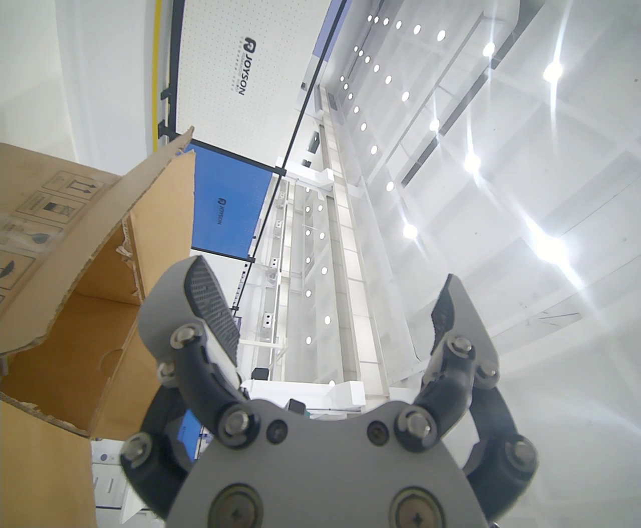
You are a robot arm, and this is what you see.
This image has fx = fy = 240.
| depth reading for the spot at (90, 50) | 1.03 m |
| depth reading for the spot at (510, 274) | 3.60 m |
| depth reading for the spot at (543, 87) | 3.17 m |
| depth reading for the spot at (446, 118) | 4.67 m |
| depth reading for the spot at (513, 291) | 3.53 m |
